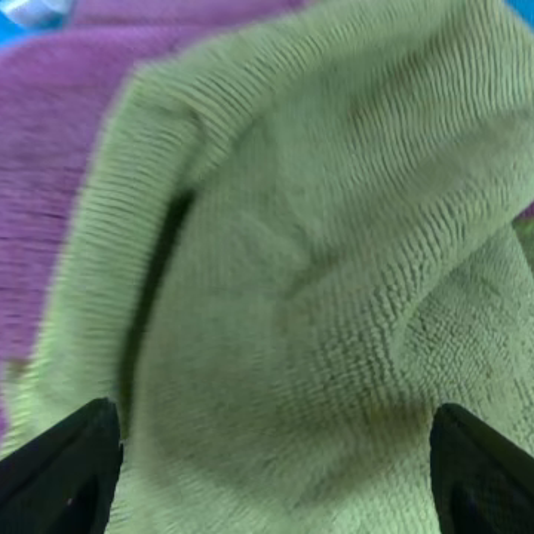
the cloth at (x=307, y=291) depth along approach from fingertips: 2.7 centimetres
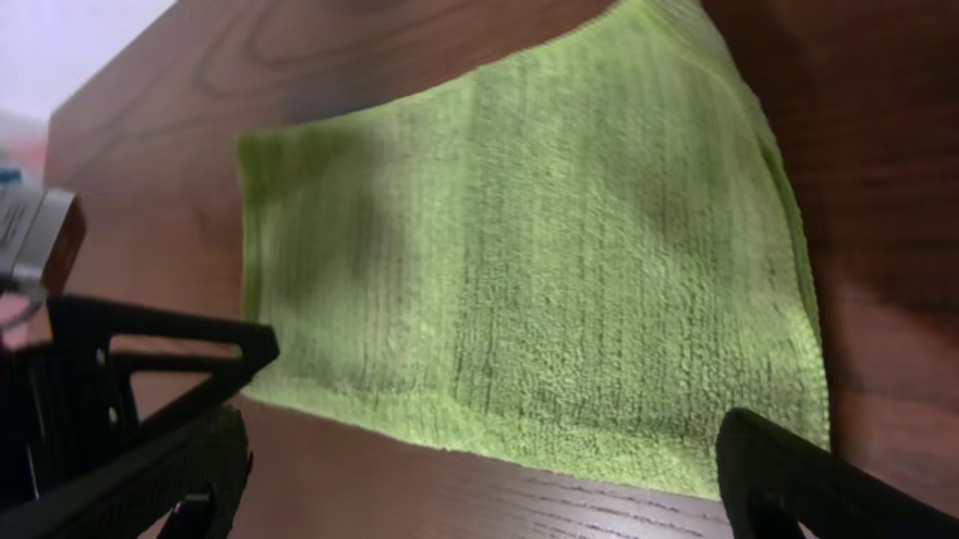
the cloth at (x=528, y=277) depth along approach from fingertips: 10.3 centimetres
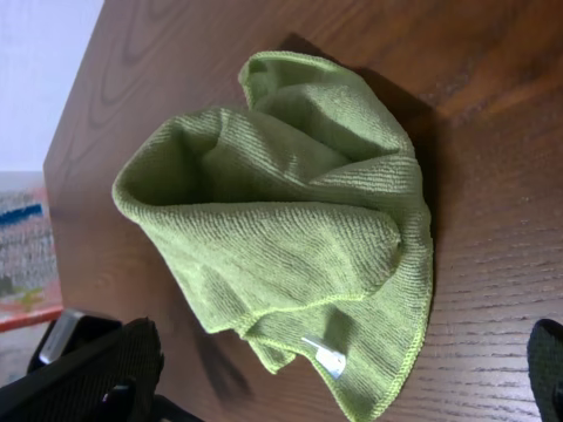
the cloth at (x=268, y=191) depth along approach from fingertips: 9.2 centimetres
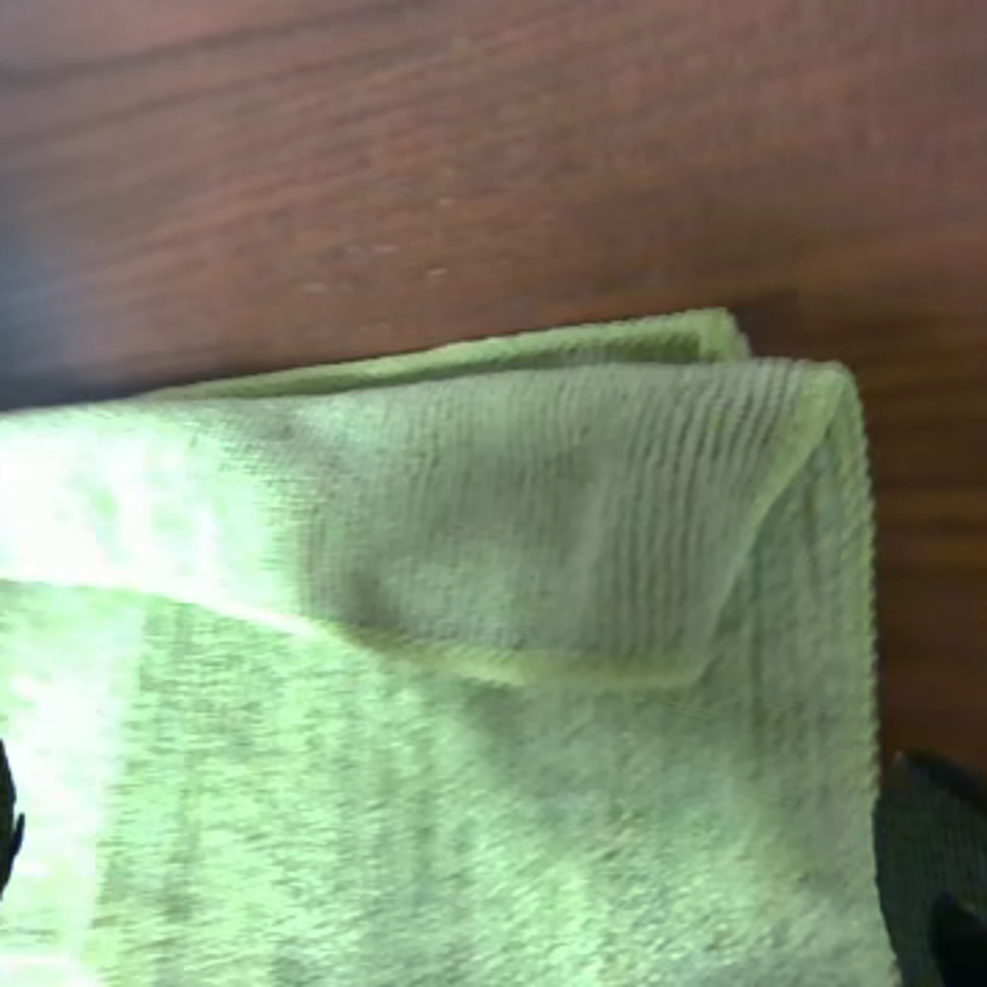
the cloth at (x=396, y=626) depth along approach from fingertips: 5.6 centimetres
